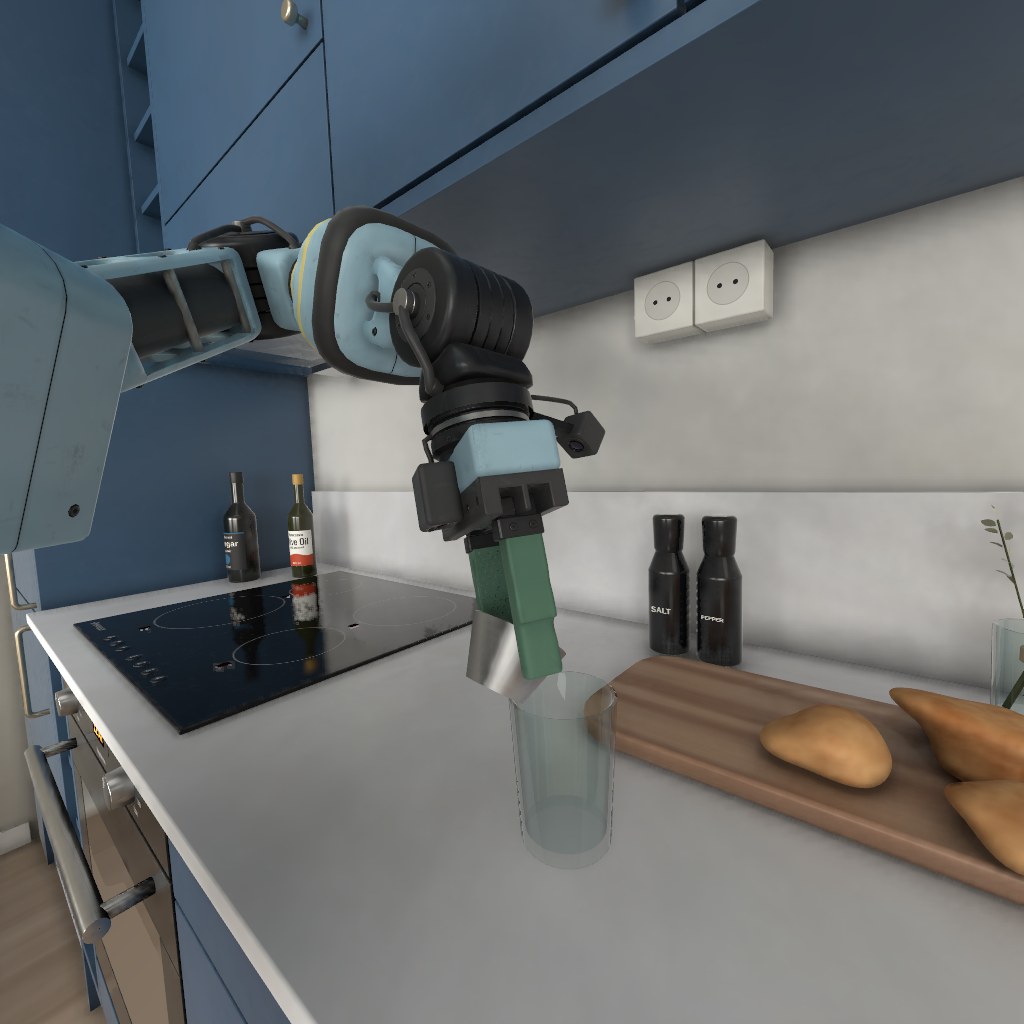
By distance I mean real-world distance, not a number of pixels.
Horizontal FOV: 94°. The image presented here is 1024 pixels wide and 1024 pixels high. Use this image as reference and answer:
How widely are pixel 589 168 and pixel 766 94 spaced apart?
0.142 m

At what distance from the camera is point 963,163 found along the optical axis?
44.3 centimetres

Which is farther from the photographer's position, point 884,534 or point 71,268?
point 884,534

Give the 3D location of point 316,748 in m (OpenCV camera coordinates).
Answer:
(-0.181, 0.219, 0.440)

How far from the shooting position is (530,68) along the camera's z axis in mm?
378

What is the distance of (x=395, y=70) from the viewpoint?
1.568ft

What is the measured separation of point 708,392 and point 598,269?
0.753 ft

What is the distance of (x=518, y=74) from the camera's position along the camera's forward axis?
1.266 feet

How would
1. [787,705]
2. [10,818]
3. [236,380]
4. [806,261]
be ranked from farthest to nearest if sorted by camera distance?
1. [10,818]
2. [236,380]
3. [806,261]
4. [787,705]

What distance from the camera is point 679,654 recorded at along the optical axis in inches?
24.66

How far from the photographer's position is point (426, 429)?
0.305 meters

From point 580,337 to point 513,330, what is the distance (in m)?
0.546

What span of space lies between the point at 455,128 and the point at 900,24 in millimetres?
328

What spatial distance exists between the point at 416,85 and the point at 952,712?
70.0cm

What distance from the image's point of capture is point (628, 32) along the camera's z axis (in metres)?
0.326

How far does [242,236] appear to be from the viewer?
1.411 feet

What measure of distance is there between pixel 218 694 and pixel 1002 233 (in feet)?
3.178

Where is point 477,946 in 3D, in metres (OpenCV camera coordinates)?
(-0.018, 0.230, 0.251)

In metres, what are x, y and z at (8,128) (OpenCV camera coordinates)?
(-0.965, -0.735, 0.912)

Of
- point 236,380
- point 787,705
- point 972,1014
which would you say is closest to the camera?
point 972,1014

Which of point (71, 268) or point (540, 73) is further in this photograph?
point (540, 73)

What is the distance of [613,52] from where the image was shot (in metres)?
0.337

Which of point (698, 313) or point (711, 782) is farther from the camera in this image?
point (698, 313)
